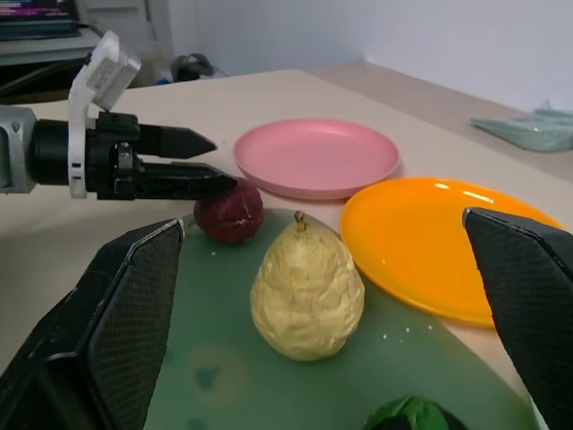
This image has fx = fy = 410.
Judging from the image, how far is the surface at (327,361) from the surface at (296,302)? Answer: about 6.0 centimetres
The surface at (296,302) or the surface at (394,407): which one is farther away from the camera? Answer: the surface at (296,302)
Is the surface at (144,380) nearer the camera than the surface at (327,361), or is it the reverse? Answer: the surface at (144,380)
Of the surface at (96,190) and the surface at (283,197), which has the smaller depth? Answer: the surface at (96,190)
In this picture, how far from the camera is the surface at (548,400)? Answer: about 7.1 centimetres
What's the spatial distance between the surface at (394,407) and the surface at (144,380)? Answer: about 14.4 centimetres
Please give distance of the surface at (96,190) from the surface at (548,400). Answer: about 29.4 centimetres
